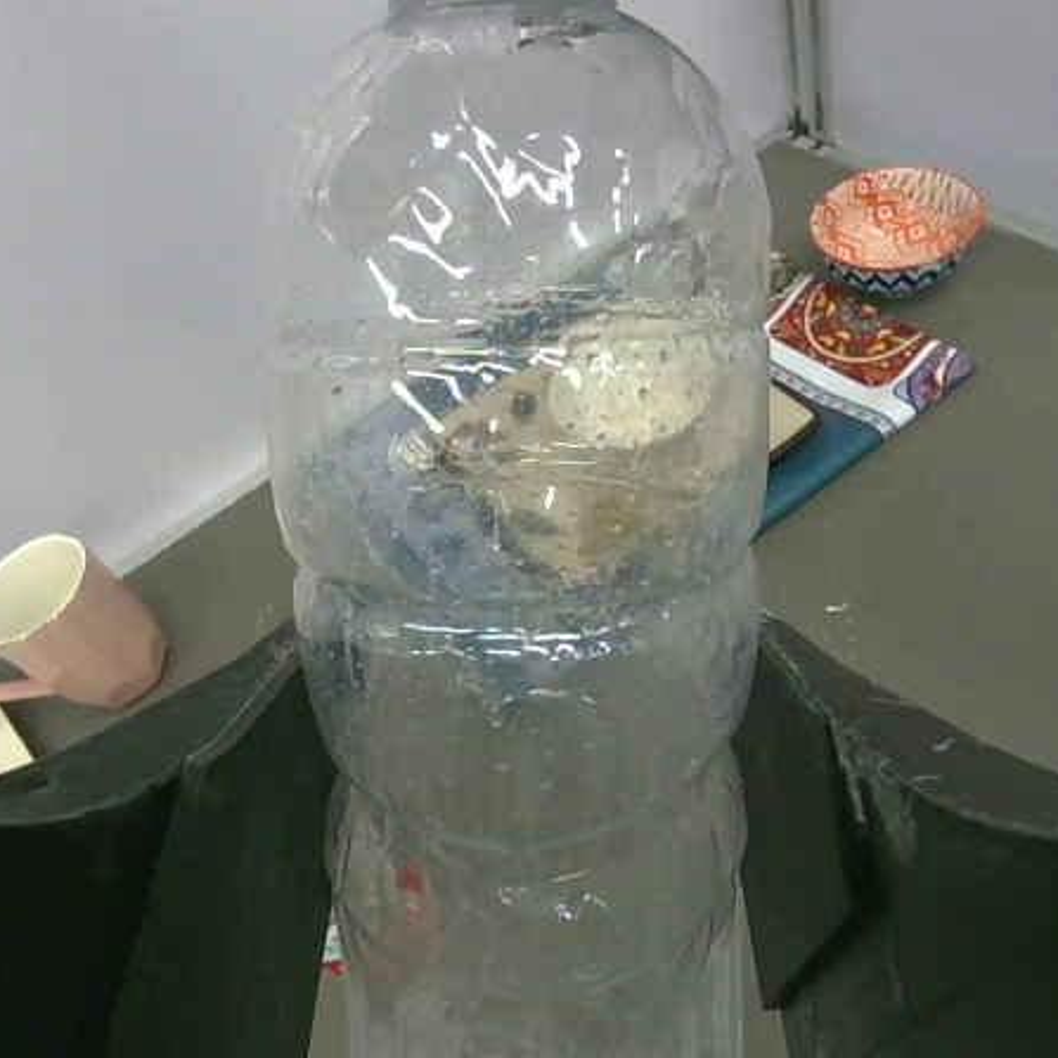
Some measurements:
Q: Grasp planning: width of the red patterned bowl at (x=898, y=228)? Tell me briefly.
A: It measures about 0.12 m.
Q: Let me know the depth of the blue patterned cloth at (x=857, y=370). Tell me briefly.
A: The depth is 0.64 m.
